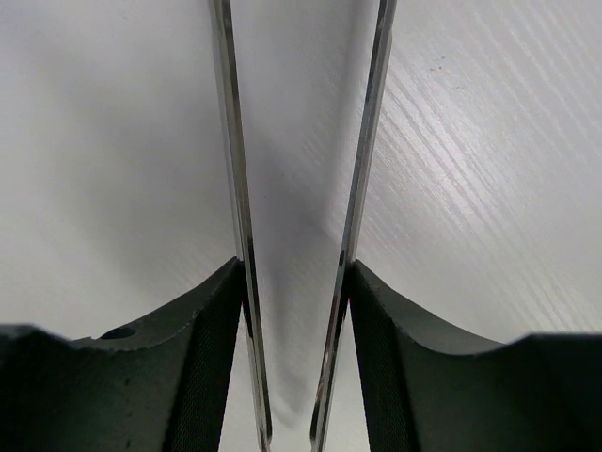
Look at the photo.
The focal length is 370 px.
Q: Range to the surface at [6, 244]? Reply in plain English.
A: Measured from the camera, the surface at [6, 244] is 16.4 centimetres away.
Q: camera to the surface at [501, 209] distance pls
Reply in plain English.
A: The camera sees the surface at [501, 209] at a depth of 15.6 centimetres.
Q: The surface at [17, 114] is how far from the camera? Reply in plain English.
A: From the viewpoint of this photo, the surface at [17, 114] is 15.0 centimetres away.
Q: Depth estimate for the surface at [15, 104], please. Reply in plain English.
A: From the viewpoint of this photo, the surface at [15, 104] is 14.9 centimetres away.
Q: Range to the surface at [210, 161]? Reply in plain English.
A: In camera coordinates, the surface at [210, 161] has a depth of 15.3 centimetres.
Q: If I'm looking through this camera, how far away is the surface at [72, 53]? Reply in plain English.
A: The z-distance from the camera to the surface at [72, 53] is 14.3 centimetres.
Q: Can you tell how far the surface at [547, 30] is from the camera? Reply in plain English.
A: The surface at [547, 30] lies at roughly 13.7 centimetres from the camera.
